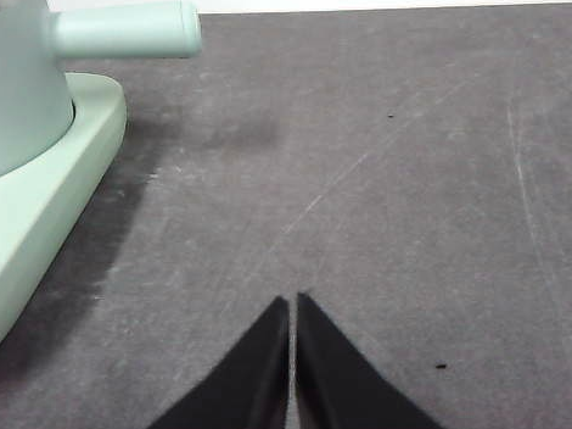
Find the depth of the point at (292, 46). [cm] Roughly is fine. Spell it out. fifty-eight centimetres
what is distance of the point at (122, 321) to the camera
[cm] Roughly is fine. Spell it out. twenty-eight centimetres
Compared with the point at (291, 182), is the point at (410, 95) farther from the camera? Answer yes or no. yes
Please tell me the depth of the point at (568, 183) as seen from the camera. [cm] Roughly is fine. Spell it out. thirty-six centimetres
